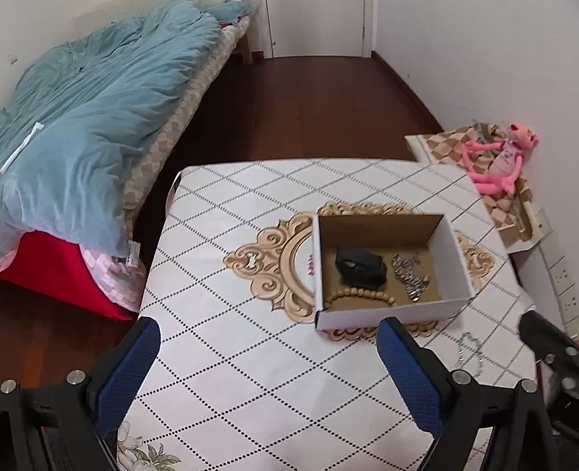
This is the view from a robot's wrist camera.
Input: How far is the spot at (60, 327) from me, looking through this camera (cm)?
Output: 73.2 cm
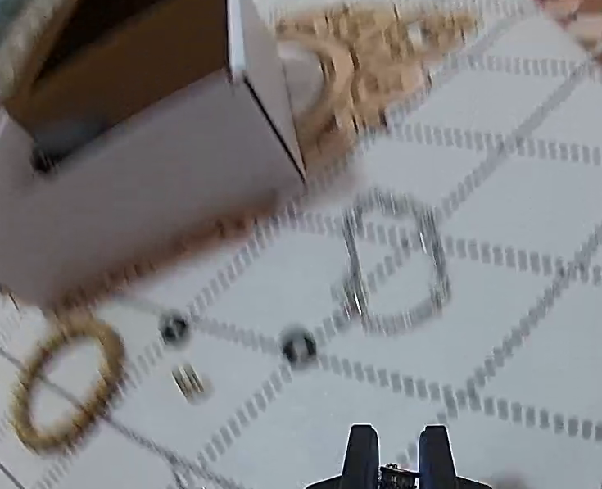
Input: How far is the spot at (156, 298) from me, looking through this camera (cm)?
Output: 23.9 cm
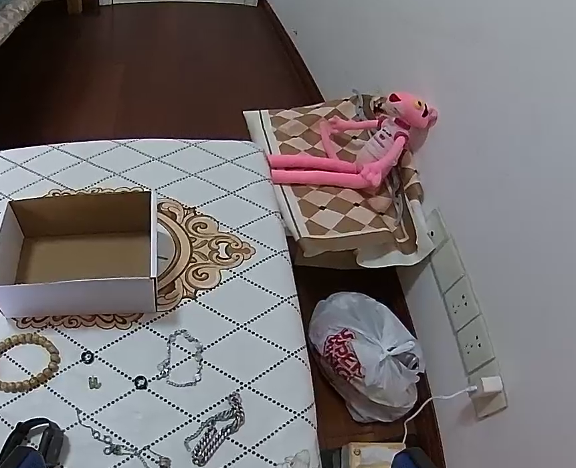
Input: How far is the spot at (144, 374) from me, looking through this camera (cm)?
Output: 37.9 cm
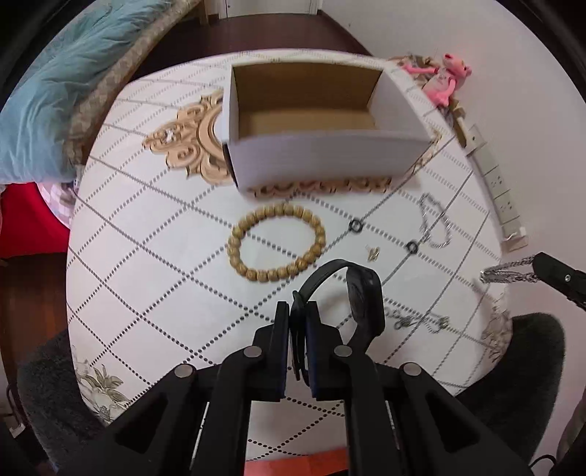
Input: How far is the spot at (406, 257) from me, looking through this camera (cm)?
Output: 20.1 cm
